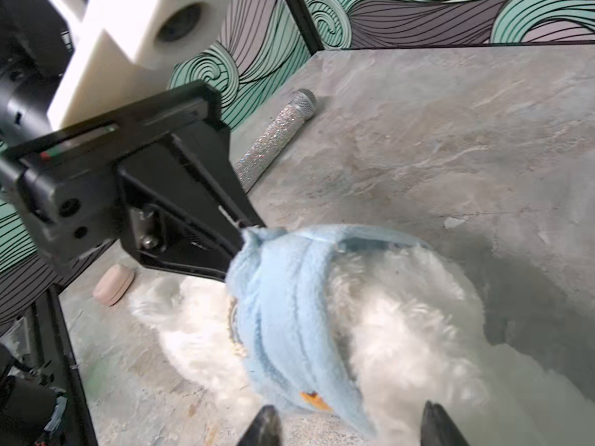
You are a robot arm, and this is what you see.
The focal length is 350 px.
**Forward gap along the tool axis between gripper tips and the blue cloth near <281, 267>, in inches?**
About 2.2in.

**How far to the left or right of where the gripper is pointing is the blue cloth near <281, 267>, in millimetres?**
Looks like 25mm left.

